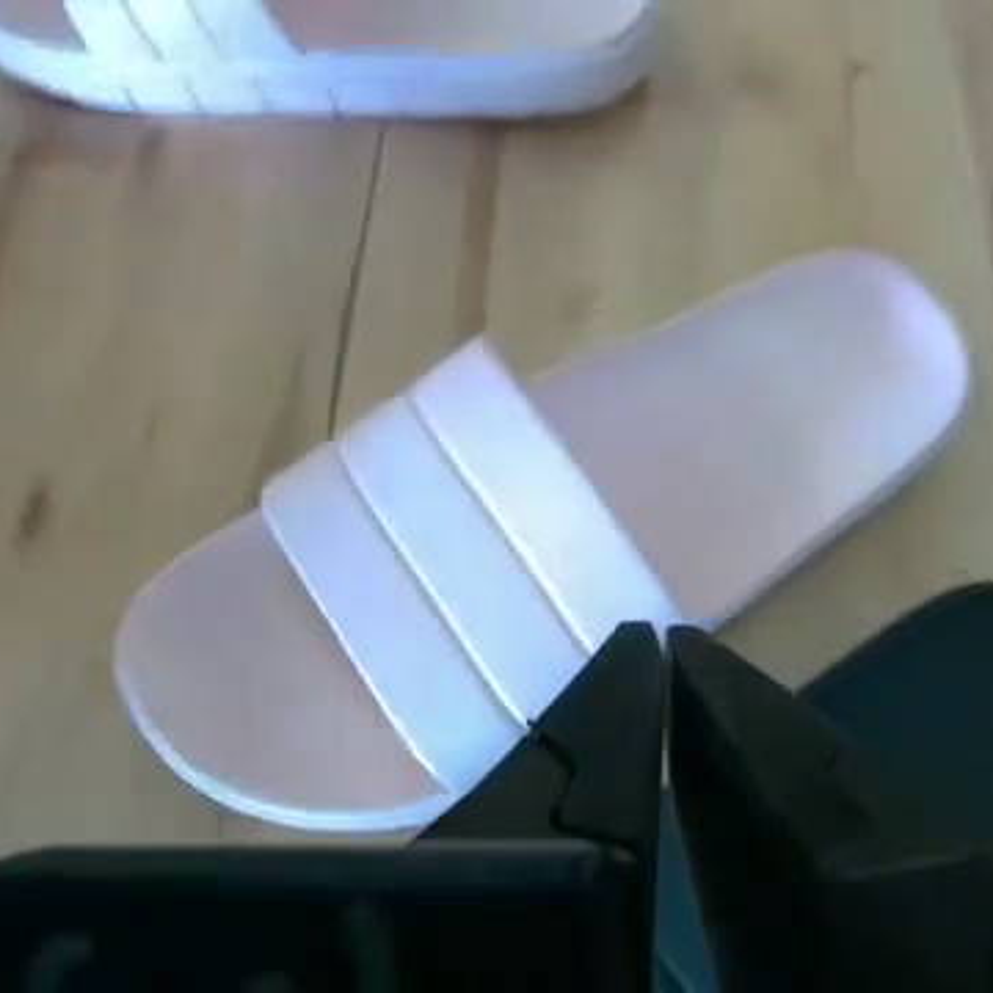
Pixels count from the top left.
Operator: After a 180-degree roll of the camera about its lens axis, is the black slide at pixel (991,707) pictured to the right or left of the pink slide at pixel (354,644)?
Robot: Left
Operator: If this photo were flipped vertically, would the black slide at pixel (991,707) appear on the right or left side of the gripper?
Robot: Right
